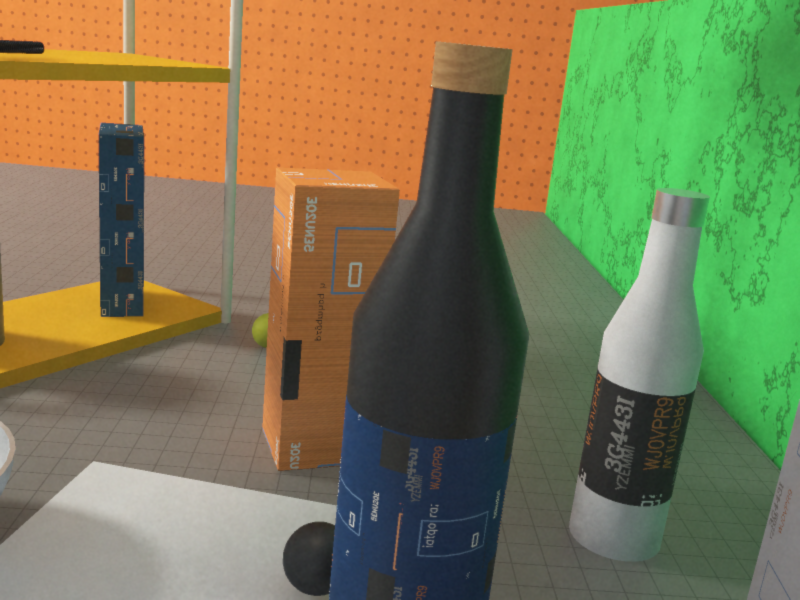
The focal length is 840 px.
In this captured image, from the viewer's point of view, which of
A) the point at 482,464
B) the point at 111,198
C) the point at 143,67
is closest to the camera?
the point at 482,464

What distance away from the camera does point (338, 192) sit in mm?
543

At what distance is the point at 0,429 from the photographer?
0.510 metres

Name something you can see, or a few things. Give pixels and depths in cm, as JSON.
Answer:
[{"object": "bottle", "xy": [643, 392], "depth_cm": 49.7}]

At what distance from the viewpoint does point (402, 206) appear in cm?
155.4

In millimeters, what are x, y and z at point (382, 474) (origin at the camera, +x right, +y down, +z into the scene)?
(-7, 72, 346)

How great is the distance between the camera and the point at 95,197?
1375 mm

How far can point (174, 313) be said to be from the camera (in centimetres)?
84.6

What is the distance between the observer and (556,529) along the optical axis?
0.558 metres

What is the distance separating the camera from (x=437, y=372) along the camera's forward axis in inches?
12.86

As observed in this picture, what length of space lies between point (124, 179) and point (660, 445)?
0.536 m

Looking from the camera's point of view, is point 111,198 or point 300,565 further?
point 111,198

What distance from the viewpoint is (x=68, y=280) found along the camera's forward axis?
954 mm

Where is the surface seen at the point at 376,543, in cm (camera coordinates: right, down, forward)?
(-1.0, 10.3, 35.6)

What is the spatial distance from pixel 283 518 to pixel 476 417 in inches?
9.69

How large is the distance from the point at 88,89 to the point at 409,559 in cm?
282.7

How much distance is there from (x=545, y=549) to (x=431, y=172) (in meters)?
0.303

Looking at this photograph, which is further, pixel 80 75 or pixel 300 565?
pixel 80 75
